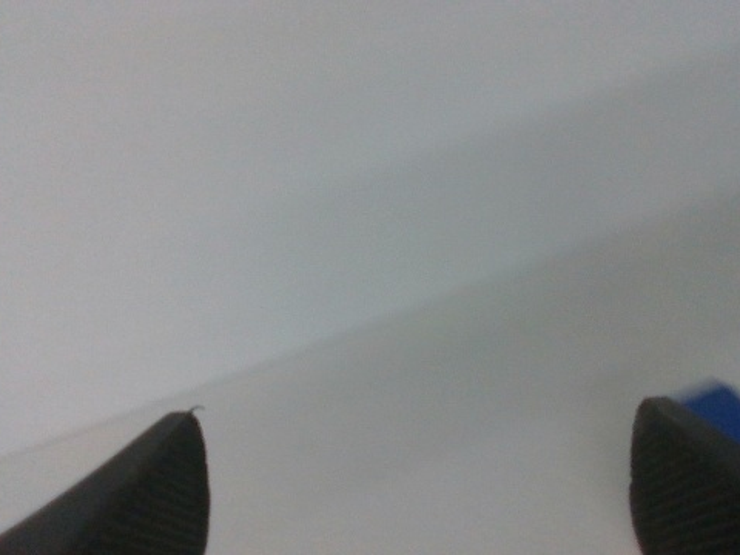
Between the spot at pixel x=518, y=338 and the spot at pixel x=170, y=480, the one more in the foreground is the spot at pixel x=170, y=480.
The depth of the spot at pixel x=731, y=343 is 639 millimeters.
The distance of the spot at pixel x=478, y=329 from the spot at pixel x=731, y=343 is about 234 millimeters.
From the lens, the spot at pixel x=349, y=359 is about 697 millimeters away.
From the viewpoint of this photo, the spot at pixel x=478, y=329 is 704 millimeters away.
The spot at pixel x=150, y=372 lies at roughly 682 millimeters from the camera.
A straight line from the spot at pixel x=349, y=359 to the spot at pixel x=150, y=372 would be 191 millimeters long.
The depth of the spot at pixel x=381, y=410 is 637 millimeters.
